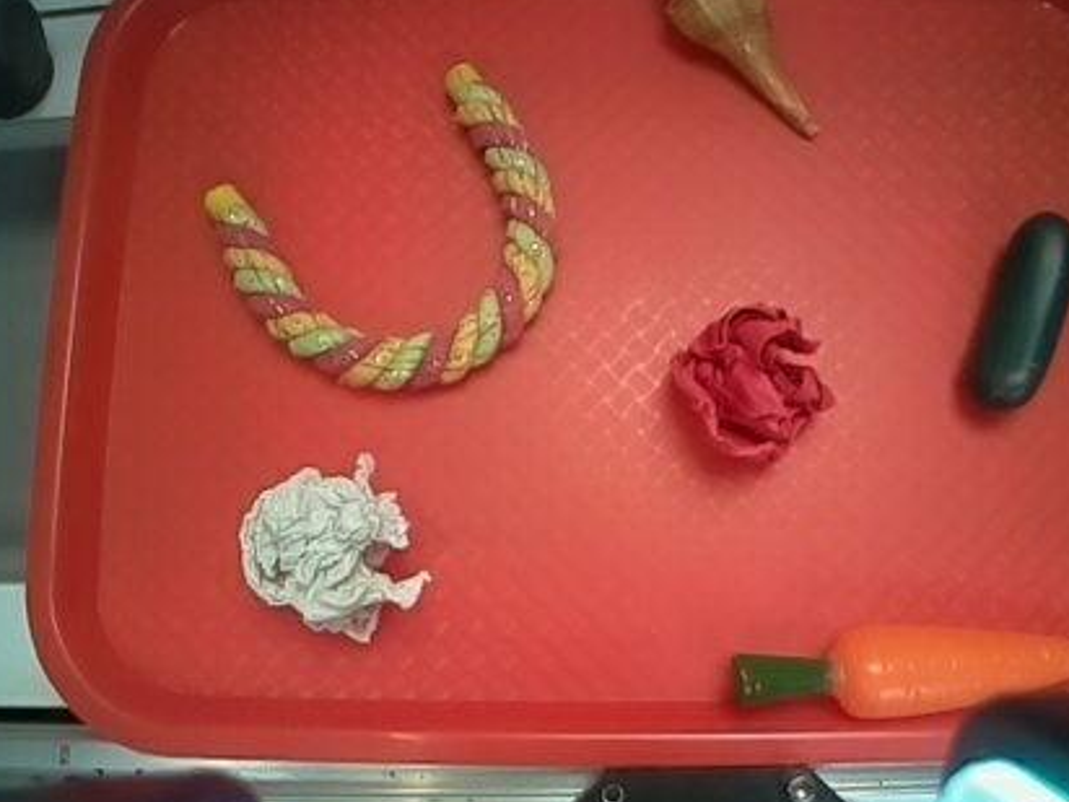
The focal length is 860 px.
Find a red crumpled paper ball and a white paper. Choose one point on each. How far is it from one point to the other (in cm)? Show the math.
Red crumpled paper ball: pixel (751, 382), depth: about 25.7 cm
White paper: pixel (328, 548), depth: about 24.8 cm
Gap in the image plane: about 13.4 cm
Depth gap = 25.7 - 24.8 = 0.9 cm
Distance = sqrt(gap in the image plane^2 + depth gap^2) = sqrt(13.4^2 + 0.9^2) = 13.4 cm
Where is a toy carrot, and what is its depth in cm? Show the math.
Location: (932, 670)
Edge pixels: (919, 626), (925, 714)
Size in pixels = sqrt((925 - 919)^2 + (714 - 626)^2) = 88 px
Physical size: about 2.7 cm
Distance from the camera = focal length * physical size / size in pixels = 860 * 2.7 / 88 = 26.4 cm
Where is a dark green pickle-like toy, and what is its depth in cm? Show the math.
Location: (1028, 310)
Edge pixels: (994, 409), (1058, 217)
Size in pixels = sqrt((1058 - 994)^2 + (409 - 217)^2) = 202 px
Physical size: about 6.9 cm
Distance from the camera = focal length * physical size / size in pixels = 860 * 6.9 / 202 = 29.4 cm
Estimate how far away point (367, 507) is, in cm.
24.9
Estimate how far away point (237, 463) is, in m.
0.29
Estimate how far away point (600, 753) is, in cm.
27.0
